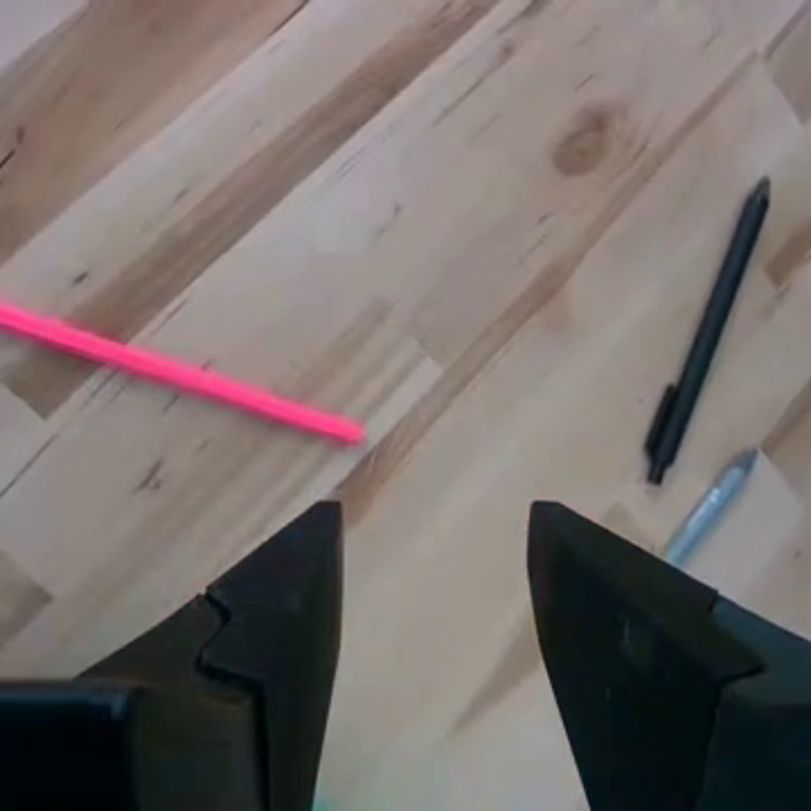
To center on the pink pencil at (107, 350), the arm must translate left.
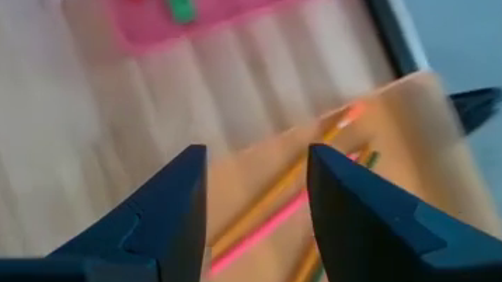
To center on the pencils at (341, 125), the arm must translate right.
